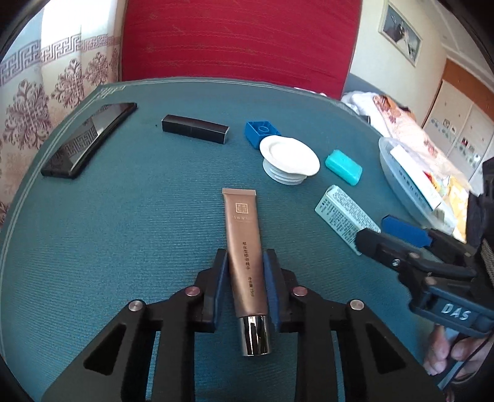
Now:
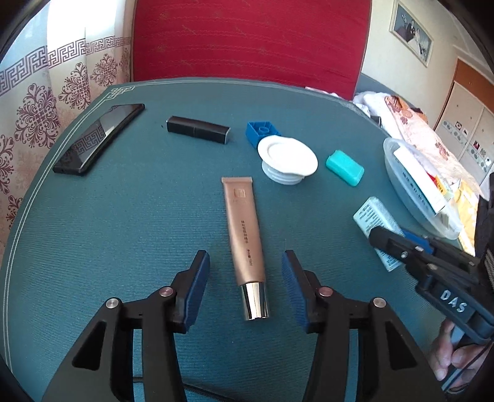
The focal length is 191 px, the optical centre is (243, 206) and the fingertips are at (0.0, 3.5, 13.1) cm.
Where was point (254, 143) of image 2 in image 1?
[254, 143]
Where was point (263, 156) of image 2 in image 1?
[266, 156]
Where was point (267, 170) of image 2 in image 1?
[269, 170]
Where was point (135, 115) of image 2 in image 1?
[127, 114]
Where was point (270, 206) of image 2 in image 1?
[274, 207]
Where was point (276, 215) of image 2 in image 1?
[282, 217]
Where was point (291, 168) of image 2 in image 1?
[295, 167]
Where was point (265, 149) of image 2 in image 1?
[267, 148]
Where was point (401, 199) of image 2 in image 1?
[398, 197]
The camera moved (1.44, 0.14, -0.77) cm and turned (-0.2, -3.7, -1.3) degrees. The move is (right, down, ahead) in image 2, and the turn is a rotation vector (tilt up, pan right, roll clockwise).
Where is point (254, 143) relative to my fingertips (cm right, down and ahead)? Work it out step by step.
In image 1: (254, 143)
Lens distortion: small
With the camera's turn undone = (254, 143) rotated by (0.2, 3.7, 1.3) degrees = (268, 142)
Disparity in x = 268 − 254 = 14 px
Pixels from centre = 268 − 243 = 25 px
Depth = (focal length × move right − pixels from centre × move ahead) ÷ disparity = (191 × 1.44 − 25 × (-0.77)) ÷ 14 = (275.04 − (-19.25)) ÷ 14 = 294.29 ÷ 14 = 21.0 cm
Right of the camera ≈ 1.3 cm
Down from the camera ≈ -7.2 cm
From the fingertips = (right, down, depth) − fingertips = (1.3, -7.2, 21.0) − (0.0, 3.5, 13.1) = (1.3, -10.7, 7.9) cm
Would closing now pinch that exact spot? no
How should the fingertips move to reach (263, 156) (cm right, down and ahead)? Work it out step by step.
In image 1: (266, 156)
Lens distortion: small
With the camera's turn undone = (266, 156) rotated by (0.2, 3.7, 1.3) degrees = (280, 155)
Disparity in x = 280 − 263 = 17 px
Pixels from centre = 280 − 243 = 37 px
Depth = (focal length × move right − pixels from centre × move ahead) ÷ disparity = (191 × 1.44 − 37 × (-0.77)) ÷ 17 = (275.04 − (-28.49)) ÷ 17 = 303.53 ÷ 17 = 17.9 cm
Right of the camera ≈ 2.0 cm
Down from the camera ≈ -4.8 cm
From the fingertips = (right, down, depth) − fingertips = (2.0, -4.8, 17.9) − (0.0, 3.5, 13.1) = (2.0, -8.3, 4.8) cm
Would closing now pinch that exact spot? no
